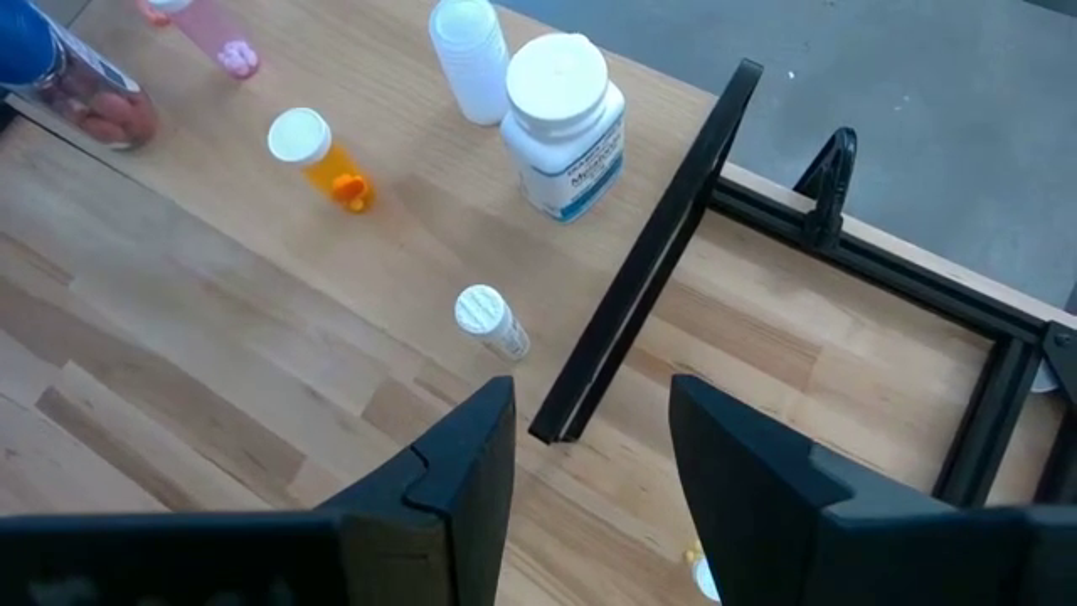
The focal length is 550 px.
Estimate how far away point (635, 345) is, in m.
0.41
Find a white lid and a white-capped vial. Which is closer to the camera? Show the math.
White lid: pixel (300, 135), depth ≈ 23.9 cm
White-capped vial: pixel (488, 320), depth ≈ 20.0 cm
Comparison: 20.0 < 23.9
Closer: white-capped vial
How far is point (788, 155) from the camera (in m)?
1.35
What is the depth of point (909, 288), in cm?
39.1
